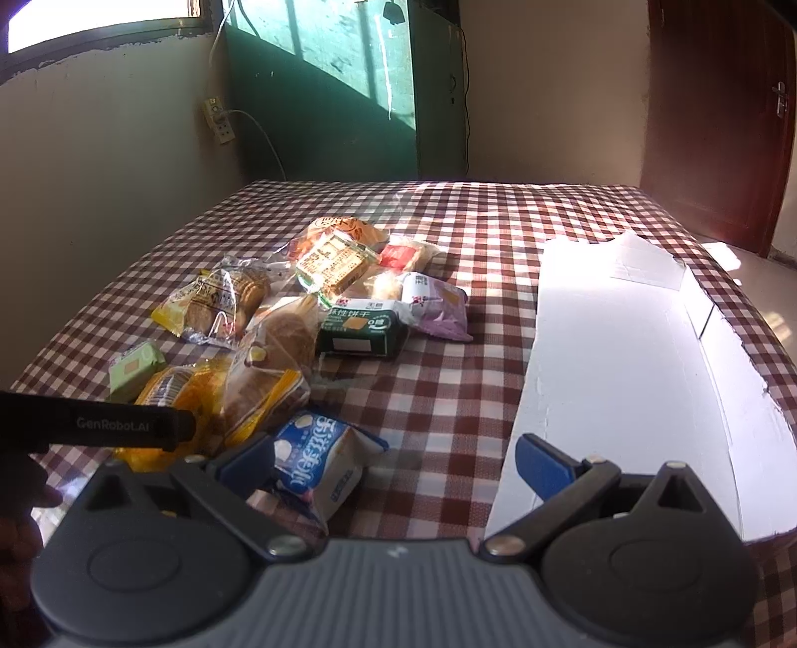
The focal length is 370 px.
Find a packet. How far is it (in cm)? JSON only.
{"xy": [322, 455], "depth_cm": 17.7}
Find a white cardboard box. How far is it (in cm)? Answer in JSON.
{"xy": [640, 374], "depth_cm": 23.5}
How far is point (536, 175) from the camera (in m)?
1.509
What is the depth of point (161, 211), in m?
0.779
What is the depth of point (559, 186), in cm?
63.0
